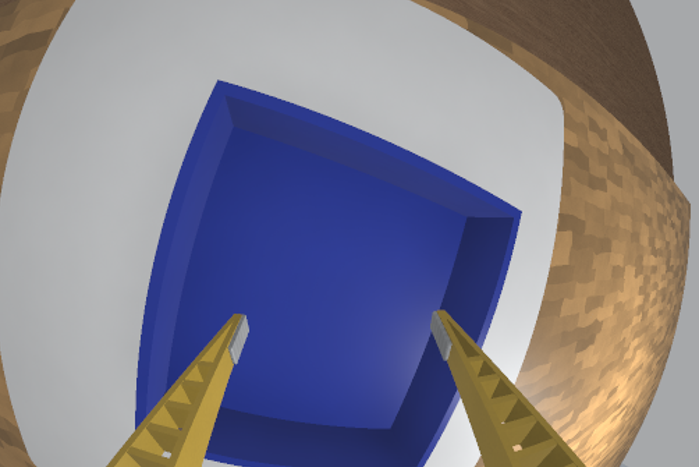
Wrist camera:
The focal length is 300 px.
Prompt: If the end effector travels 0.06 metres straight along where it's pointed, does it stop short of the tray @ <319, 287>?
1. No
2. Yes
Response: 1. No

Prompt: up or down, end-effector frame, gripper line to pixel <397, 41>, how far
1. 0.122 metres up
2. 0.122 metres down
Response: 1. 0.122 metres up

Prompt: Is my end effector aligned on pixel <393, 271> inside 0.01 metres?
1. Yes
2. No
Response: 2. No

